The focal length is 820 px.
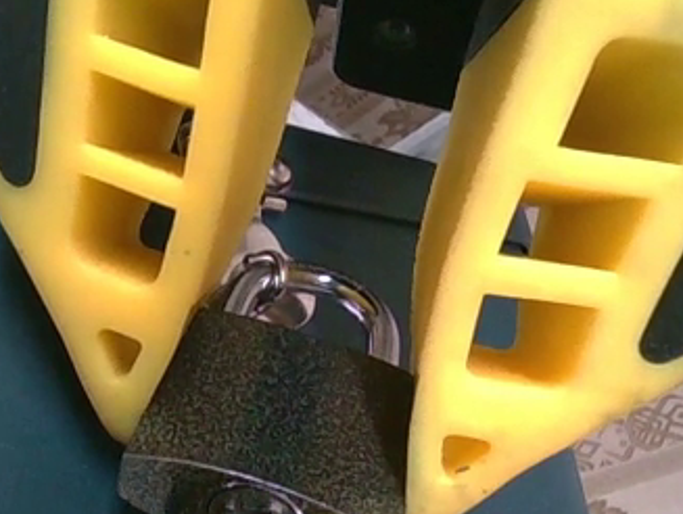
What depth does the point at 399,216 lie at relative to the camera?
0.543 ft

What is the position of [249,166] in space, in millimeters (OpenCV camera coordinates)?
(-10, -9, 85)

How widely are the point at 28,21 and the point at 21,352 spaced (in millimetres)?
45

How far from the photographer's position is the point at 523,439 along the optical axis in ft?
0.283

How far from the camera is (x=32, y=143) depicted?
0.254 feet

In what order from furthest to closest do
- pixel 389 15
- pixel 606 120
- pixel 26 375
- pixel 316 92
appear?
pixel 316 92 > pixel 389 15 > pixel 26 375 > pixel 606 120

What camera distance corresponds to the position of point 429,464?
3.48 inches

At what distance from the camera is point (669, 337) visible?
0.080 metres

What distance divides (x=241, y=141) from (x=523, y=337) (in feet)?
0.120

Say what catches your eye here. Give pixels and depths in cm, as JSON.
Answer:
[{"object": "padlock", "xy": [268, 435], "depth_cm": 8.6}]

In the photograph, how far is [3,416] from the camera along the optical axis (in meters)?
0.095

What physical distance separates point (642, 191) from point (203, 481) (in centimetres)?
5.1

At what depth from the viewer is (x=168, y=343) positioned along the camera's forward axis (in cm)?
8.7

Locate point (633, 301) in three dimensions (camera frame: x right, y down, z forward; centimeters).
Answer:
(2.6, 0.4, 7.9)

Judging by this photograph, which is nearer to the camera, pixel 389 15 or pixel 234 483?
pixel 234 483

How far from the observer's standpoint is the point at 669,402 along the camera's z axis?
58.2 cm

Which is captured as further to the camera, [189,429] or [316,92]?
[316,92]
